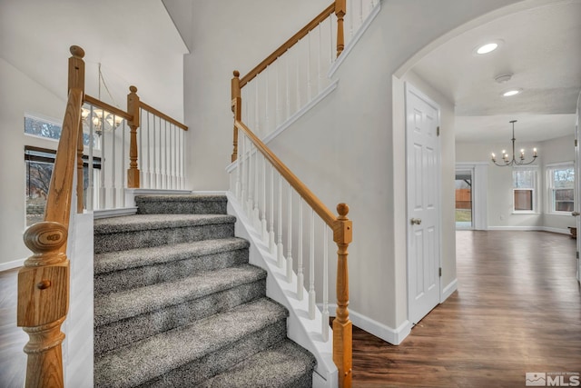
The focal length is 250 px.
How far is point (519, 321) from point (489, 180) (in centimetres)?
680

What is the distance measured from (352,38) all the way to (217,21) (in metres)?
2.81

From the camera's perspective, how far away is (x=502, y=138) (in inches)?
274

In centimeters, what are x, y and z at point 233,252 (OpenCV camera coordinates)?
(-45, 46, 199)

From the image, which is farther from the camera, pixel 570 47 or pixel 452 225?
pixel 452 225

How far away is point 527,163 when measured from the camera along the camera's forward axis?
729 centimetres

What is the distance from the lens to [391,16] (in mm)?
1953

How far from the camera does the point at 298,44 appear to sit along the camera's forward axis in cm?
304

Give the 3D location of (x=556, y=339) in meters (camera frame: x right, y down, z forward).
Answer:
(2.12, 1.15, 1.99)

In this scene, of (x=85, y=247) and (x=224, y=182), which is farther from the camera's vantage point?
(x=224, y=182)

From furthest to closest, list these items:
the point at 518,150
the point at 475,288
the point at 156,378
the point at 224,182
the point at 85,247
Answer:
the point at 518,150 → the point at 224,182 → the point at 475,288 → the point at 85,247 → the point at 156,378

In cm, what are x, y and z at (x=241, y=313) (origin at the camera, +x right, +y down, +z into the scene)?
(-32, 77, 161)

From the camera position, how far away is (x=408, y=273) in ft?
6.88

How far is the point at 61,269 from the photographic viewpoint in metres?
0.67

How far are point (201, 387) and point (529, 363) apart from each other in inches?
84.2

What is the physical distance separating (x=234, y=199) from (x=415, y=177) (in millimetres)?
1674

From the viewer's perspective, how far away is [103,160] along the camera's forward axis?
2004 millimetres

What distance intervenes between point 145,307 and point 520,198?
9.98 meters

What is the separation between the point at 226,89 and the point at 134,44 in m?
1.53

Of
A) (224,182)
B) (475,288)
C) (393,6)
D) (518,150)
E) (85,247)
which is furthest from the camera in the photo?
(518,150)

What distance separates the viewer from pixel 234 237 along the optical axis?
2.22 metres

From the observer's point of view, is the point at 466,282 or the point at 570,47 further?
the point at 466,282

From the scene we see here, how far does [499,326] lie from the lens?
2188 millimetres
